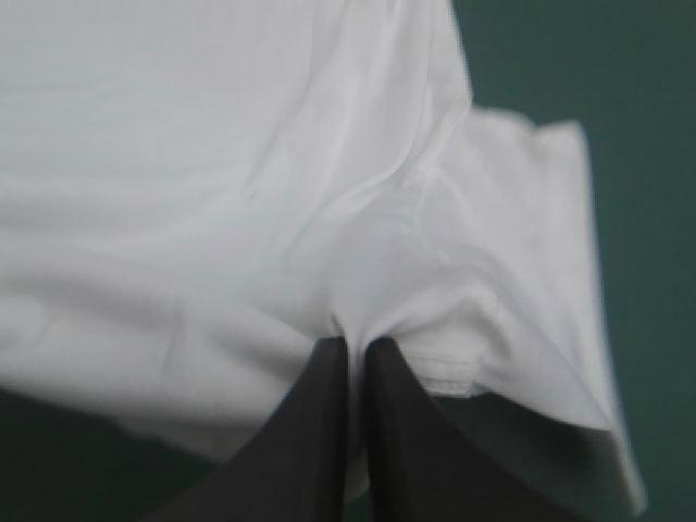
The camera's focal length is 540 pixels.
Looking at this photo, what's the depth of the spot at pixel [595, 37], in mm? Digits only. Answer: 313
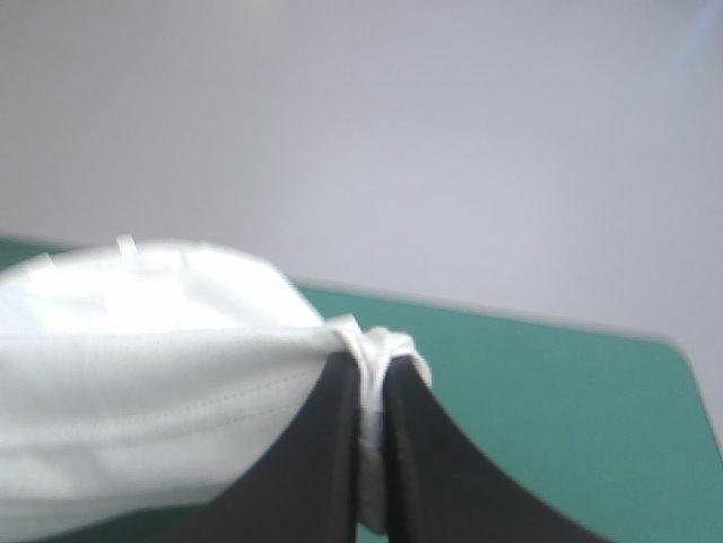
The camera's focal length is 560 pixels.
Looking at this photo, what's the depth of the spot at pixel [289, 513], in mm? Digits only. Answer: 65
